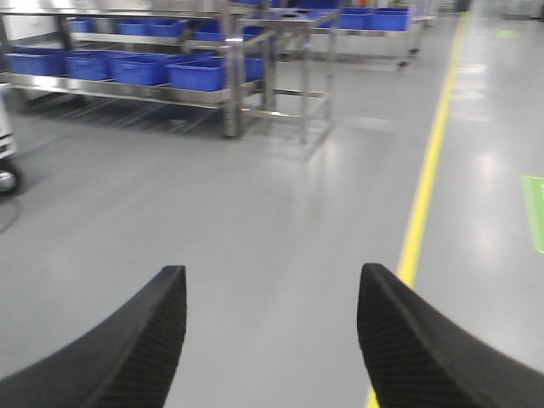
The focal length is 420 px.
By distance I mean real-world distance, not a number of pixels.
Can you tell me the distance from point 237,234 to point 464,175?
138.6 centimetres

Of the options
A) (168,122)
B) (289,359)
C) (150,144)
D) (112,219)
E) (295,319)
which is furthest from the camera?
(168,122)

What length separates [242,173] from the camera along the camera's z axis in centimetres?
252.8

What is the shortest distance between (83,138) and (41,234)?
1.277m

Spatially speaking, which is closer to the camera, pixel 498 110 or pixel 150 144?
pixel 150 144

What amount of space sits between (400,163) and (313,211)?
800 mm

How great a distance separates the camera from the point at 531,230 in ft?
6.368

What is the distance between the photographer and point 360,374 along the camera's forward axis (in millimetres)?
1290

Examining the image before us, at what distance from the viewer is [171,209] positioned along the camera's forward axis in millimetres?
2181

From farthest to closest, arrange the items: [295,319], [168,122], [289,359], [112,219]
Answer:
[168,122]
[112,219]
[295,319]
[289,359]

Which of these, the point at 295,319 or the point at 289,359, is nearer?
the point at 289,359

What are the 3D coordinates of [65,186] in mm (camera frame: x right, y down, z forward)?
(-1191, -24, 2446)

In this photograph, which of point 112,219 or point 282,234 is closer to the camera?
point 282,234

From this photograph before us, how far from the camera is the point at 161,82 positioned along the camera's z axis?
304.7 centimetres

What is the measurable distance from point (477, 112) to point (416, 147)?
0.950 metres

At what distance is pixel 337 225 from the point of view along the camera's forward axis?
200.7 cm

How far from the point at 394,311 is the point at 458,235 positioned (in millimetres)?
2017

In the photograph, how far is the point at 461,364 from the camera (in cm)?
7.1

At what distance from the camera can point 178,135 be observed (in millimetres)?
3123

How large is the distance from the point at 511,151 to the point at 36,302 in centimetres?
275.4

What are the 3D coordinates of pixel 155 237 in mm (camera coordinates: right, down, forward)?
(-536, 219, 1960)

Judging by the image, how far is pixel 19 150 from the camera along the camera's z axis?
2.937 metres

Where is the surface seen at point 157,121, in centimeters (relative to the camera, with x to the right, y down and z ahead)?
(-92.1, -56.6, 341.8)
